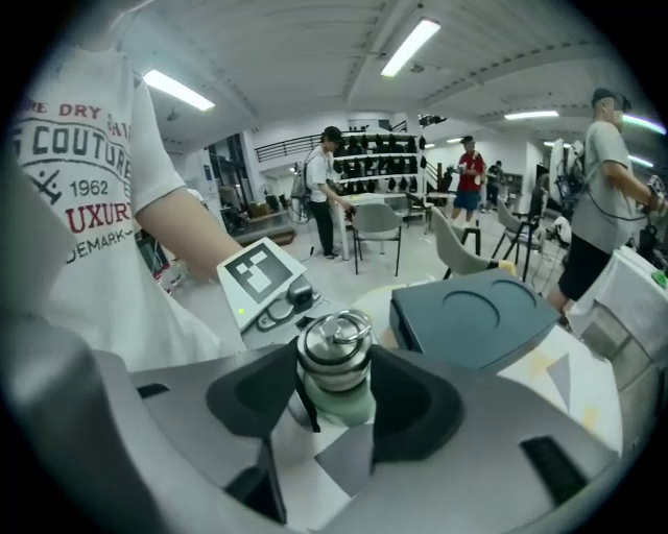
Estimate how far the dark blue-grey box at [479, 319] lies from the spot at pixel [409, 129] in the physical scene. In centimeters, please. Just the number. 470.0
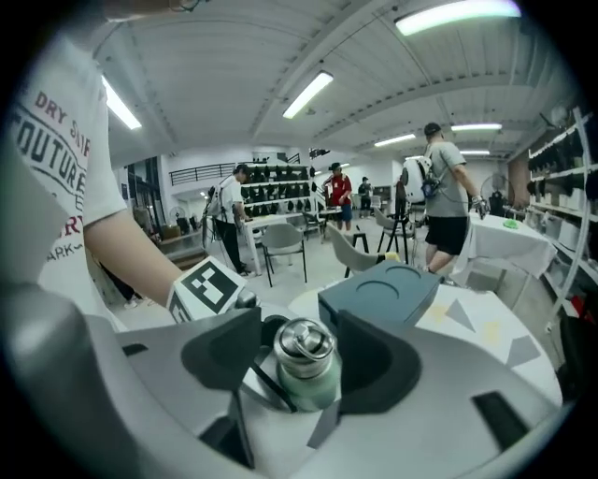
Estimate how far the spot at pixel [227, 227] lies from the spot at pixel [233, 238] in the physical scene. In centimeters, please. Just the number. 17.4
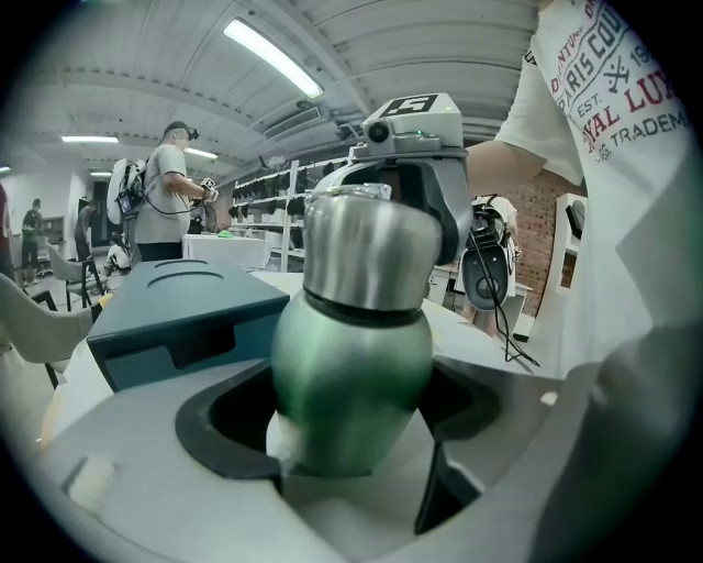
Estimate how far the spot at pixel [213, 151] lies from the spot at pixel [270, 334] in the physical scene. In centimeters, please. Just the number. 547.0
